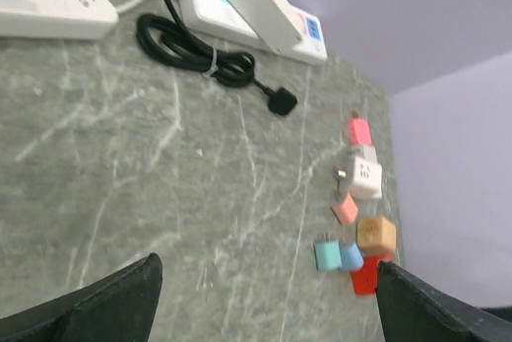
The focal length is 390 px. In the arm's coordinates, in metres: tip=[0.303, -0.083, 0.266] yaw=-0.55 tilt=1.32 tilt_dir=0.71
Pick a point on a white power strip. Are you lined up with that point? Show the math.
White power strip: pixel (209, 14)
Where the gripper would land if lowered vertically: (32, 300)
Gap right in the image ≈ 0.115 m
Gap up in the image ≈ 0.351 m
Image right, in the arm's axes = (cos(yaw), sin(yaw)) = (cos(-0.55), sin(-0.55)) = (0.853, -0.523)
Image up, in the arm's axes = (-sin(yaw), cos(yaw)) = (0.523, 0.853)
Move = gap right * image right + gap up * image up = 0.115 * (0.853, -0.523) + 0.351 * (0.523, 0.853) = (0.282, 0.239) m
Target = tip + move = (0.303, -0.083) + (0.282, 0.239) = (0.585, 0.156) m
Length of the move = sqrt(0.282^2 + 0.239^2) = 0.370 m
Lined up (within 0.02 m)? 0.370 >= 0.02, so no
